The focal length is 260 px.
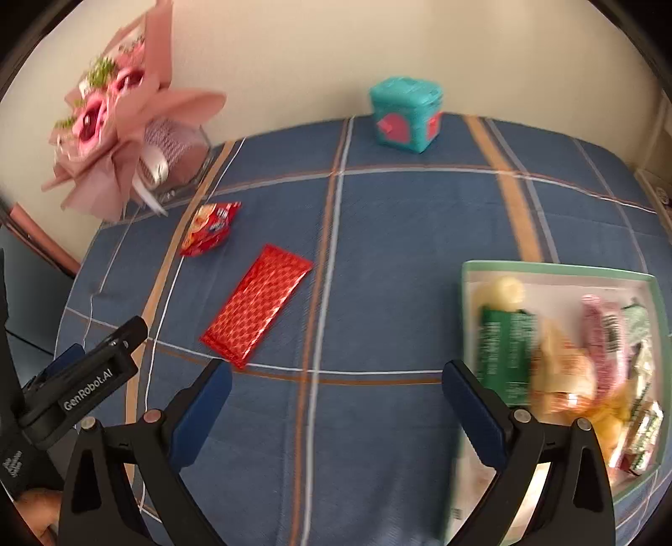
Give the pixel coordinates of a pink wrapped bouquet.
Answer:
(122, 126)

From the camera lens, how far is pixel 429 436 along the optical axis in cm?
16.3

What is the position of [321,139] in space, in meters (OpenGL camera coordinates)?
(-0.020, 0.230, -0.350)

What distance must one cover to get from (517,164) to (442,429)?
337mm

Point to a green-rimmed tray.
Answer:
(559,269)

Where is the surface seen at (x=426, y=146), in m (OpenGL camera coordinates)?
(0.123, 0.190, -0.292)

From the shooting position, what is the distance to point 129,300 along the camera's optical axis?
296mm

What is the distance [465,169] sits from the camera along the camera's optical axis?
0.265 metres

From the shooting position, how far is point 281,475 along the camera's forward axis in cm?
16.9

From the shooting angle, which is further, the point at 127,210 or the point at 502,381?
the point at 127,210

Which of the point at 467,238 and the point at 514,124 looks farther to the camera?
the point at 514,124

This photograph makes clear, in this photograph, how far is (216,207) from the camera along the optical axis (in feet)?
0.888

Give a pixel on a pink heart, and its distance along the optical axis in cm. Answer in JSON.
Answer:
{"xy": [396, 129], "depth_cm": 28.0}

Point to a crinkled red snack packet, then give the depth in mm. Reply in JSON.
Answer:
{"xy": [210, 229], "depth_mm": 250}

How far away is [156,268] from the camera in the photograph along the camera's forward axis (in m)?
0.306

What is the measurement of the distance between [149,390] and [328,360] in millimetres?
220

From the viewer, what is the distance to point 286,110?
1.208 feet

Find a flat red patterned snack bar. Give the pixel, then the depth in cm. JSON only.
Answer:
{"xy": [258, 305], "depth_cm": 23.4}

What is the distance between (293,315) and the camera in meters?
0.232

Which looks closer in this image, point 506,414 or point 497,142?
point 506,414

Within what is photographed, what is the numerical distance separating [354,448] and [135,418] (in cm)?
26.2

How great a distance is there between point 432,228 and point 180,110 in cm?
32.5
